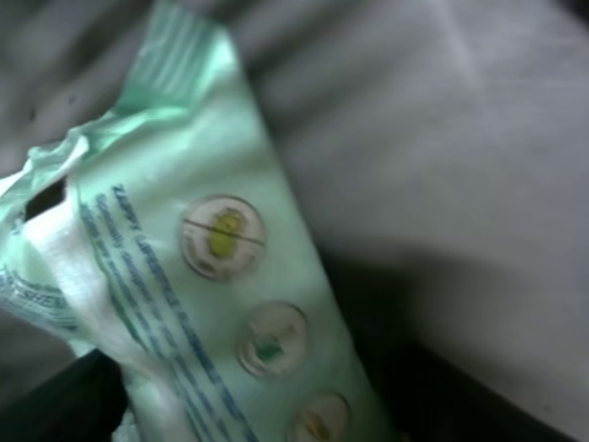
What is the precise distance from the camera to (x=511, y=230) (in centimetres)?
8.1

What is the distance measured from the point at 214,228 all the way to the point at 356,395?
0.155ft

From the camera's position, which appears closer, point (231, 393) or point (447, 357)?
point (231, 393)

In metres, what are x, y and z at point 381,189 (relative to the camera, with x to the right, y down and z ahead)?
(0.017, -0.006, 0.080)

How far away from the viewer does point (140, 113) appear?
0.07 meters

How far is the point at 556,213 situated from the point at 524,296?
1.9 cm

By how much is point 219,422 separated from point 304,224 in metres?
0.04

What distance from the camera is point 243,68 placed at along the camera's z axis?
0.239 feet

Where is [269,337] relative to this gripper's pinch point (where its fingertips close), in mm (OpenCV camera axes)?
(3, -12, -20)

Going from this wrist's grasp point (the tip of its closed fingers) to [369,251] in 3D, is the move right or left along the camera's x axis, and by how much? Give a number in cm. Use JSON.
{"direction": "right", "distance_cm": 2.4}

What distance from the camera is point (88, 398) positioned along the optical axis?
2.91 inches

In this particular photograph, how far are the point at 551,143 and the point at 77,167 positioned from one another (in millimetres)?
83

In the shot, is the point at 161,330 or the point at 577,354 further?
the point at 577,354

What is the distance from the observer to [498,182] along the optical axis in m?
0.08

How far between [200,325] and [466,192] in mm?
56

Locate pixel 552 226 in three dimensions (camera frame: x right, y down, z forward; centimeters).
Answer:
(4.9, 0.1, 7.9)

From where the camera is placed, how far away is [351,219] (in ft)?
0.27

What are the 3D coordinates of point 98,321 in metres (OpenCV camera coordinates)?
(-0.035, 0.018, 0.068)

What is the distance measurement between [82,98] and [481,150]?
7.7 cm

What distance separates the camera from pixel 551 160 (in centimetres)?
7.4

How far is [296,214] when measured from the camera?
0.08 metres

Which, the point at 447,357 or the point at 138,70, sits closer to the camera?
the point at 138,70

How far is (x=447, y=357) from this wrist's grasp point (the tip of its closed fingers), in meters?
0.04

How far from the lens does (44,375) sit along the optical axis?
99 millimetres
